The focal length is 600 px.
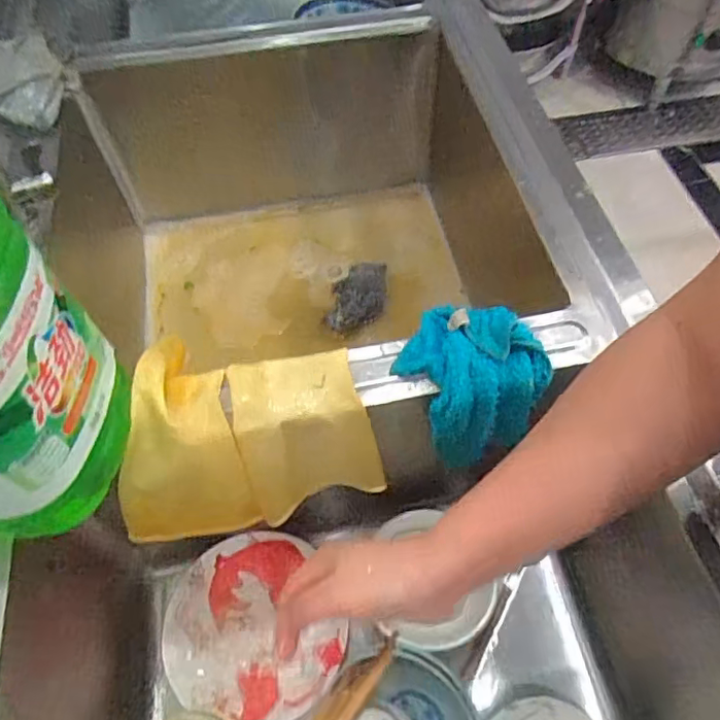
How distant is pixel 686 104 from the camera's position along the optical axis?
75.70 inches

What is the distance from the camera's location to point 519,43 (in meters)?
1.819

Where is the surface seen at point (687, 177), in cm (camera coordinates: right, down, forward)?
(99.3, -55.3, 177.3)

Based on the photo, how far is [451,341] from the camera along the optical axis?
0.522 meters

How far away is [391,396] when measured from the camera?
0.516m

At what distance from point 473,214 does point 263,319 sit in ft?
1.228

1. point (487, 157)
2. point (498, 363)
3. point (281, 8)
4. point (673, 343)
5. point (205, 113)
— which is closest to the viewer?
point (673, 343)

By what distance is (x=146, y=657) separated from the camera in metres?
0.649

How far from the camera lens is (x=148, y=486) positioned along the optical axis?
504 millimetres

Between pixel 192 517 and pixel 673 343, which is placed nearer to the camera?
pixel 673 343

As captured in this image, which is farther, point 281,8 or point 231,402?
point 281,8

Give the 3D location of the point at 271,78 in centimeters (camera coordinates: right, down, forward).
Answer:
(-13.4, -42.8, 91.1)

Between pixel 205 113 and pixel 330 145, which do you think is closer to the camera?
pixel 205 113

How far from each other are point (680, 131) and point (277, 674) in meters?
2.002

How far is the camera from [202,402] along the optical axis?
50.3cm

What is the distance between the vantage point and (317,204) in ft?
3.381

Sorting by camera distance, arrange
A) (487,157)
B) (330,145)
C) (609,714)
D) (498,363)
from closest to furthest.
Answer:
(498,363) < (609,714) < (487,157) < (330,145)

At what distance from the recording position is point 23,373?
0.355 meters

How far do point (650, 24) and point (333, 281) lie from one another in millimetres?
1649

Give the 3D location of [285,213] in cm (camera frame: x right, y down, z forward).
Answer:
(-12.6, -24.9, 101.9)

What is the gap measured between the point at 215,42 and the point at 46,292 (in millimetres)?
599

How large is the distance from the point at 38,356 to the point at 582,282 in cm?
46.6
